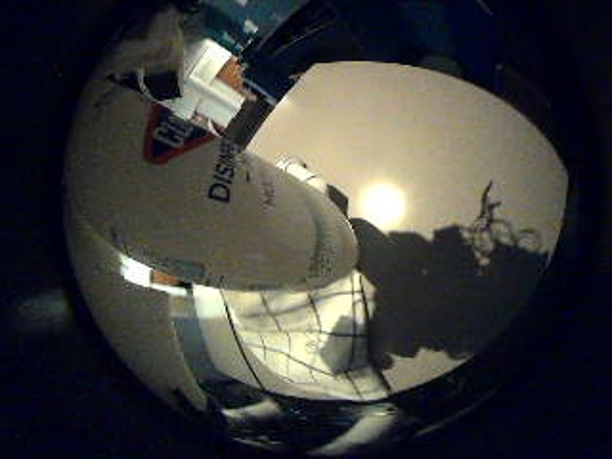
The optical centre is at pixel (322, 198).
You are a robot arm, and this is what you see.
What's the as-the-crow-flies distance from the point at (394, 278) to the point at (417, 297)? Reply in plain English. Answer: Roughly 1.4 inches.
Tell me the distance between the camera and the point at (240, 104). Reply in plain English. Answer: 159.9 inches.
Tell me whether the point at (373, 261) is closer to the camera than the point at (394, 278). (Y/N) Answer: N
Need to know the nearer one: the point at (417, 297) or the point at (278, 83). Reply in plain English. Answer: The point at (417, 297), I think.
